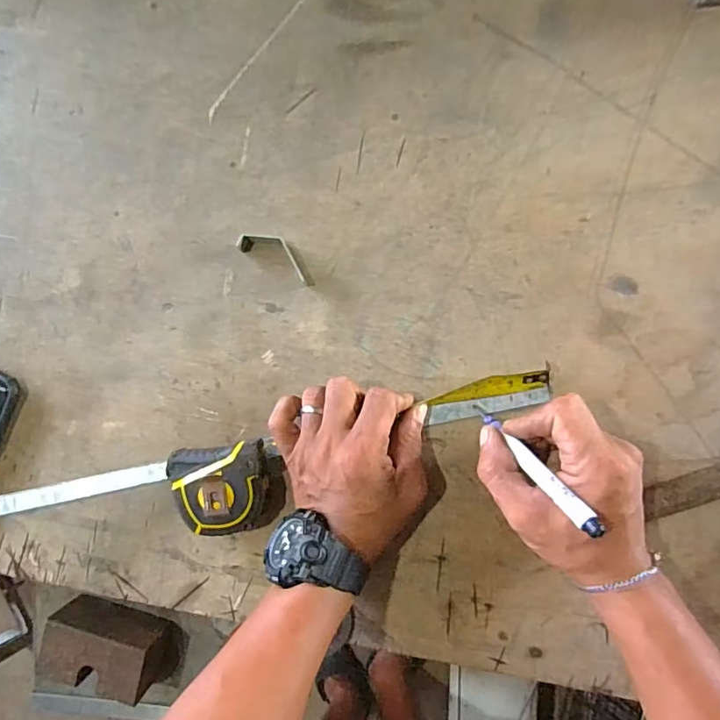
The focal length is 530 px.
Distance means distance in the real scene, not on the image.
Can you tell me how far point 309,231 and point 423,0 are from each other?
18.0 centimetres

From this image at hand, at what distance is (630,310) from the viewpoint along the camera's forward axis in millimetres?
405

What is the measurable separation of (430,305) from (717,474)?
22.6 cm

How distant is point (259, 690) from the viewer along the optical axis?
0.282 metres

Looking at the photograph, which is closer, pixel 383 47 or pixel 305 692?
pixel 305 692

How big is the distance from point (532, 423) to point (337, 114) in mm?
271

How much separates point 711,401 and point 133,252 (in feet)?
1.461

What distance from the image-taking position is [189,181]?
431 mm

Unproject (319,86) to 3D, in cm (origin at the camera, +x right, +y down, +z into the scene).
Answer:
(-3.4, -20.0, 43.2)

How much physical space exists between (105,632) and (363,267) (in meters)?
0.425

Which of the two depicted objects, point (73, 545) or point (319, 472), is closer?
point (319, 472)

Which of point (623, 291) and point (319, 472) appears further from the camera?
point (623, 291)

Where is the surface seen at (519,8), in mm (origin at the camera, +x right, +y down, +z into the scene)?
(108, -242, 427)

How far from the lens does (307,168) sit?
429 mm

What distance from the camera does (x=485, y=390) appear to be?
1.312 feet

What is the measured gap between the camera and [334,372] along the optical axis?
0.414 meters

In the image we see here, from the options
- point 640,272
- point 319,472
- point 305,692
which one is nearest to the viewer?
point 305,692

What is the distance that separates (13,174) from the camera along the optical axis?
43.8 cm

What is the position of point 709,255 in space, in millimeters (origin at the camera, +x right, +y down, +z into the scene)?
(237, -66, 404)

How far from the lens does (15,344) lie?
43.1 centimetres

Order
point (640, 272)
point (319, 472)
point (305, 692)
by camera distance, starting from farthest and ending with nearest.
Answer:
point (640, 272), point (319, 472), point (305, 692)

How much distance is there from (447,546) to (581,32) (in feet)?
1.236

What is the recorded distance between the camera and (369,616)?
1.308 feet
